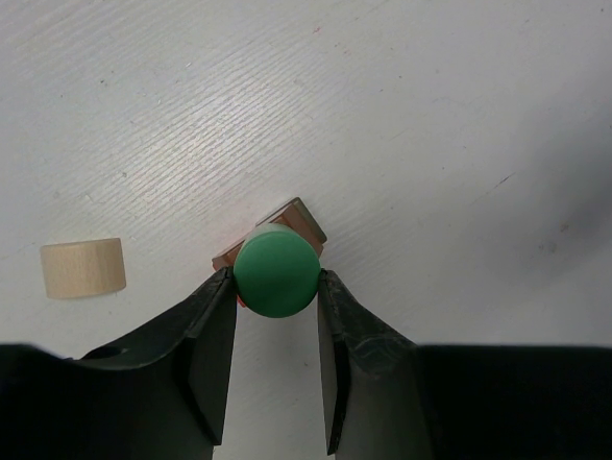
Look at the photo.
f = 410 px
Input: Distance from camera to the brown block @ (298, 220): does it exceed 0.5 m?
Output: No
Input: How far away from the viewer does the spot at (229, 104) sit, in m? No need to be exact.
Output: Roughly 0.24 m.
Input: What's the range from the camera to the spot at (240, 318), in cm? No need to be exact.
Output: Maybe 25 cm.
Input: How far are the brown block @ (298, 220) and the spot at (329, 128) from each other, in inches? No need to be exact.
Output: I'd say 3 in.
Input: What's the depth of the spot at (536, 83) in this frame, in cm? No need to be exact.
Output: Looks like 26 cm.
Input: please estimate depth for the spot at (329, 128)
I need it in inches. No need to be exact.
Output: The camera is 10 in from the spot at (329, 128).
